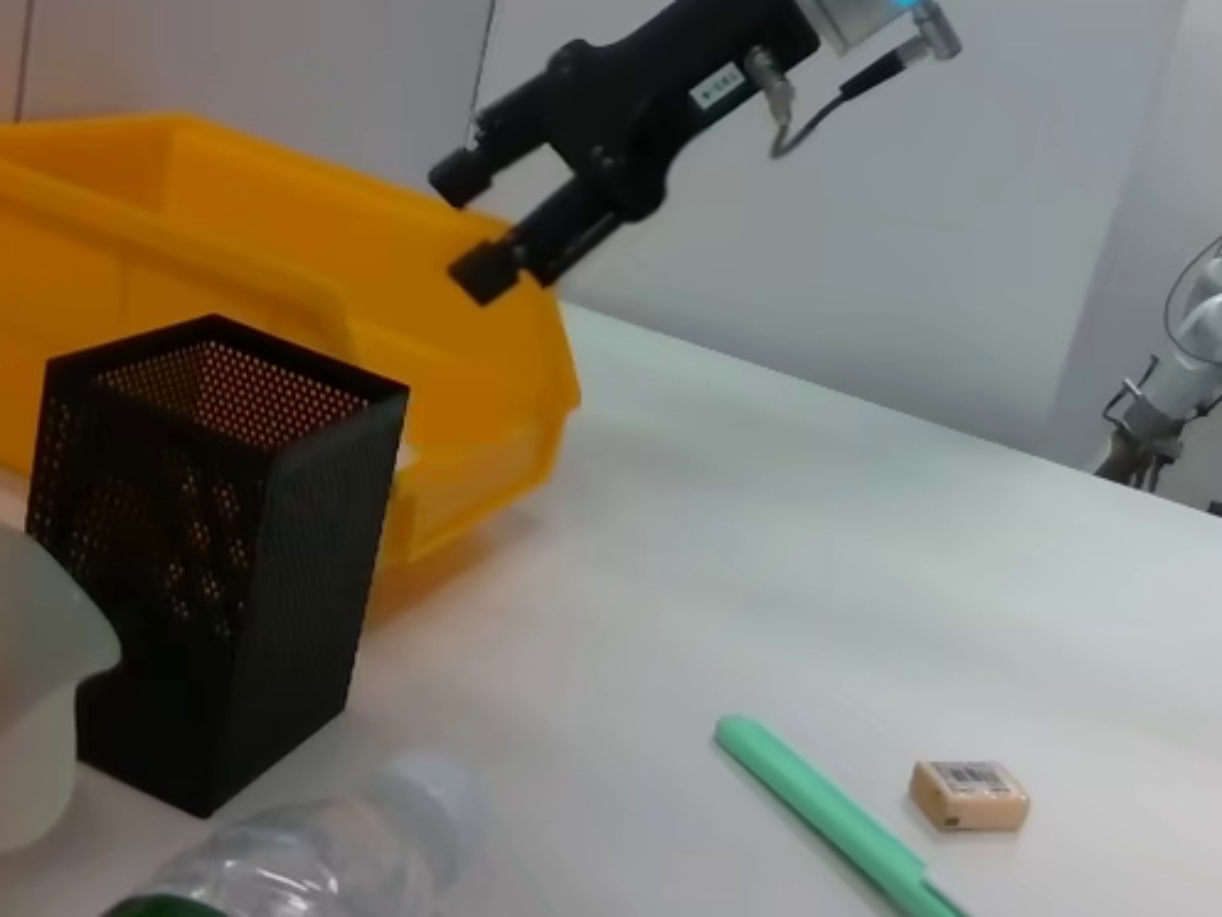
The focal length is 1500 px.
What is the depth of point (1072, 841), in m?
0.498
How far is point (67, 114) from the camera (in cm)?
61.3
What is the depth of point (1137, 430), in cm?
214.6
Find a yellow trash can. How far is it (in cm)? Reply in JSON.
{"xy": [87, 232], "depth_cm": 51.8}
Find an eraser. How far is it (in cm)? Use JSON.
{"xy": [964, 794], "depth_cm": 48.3}
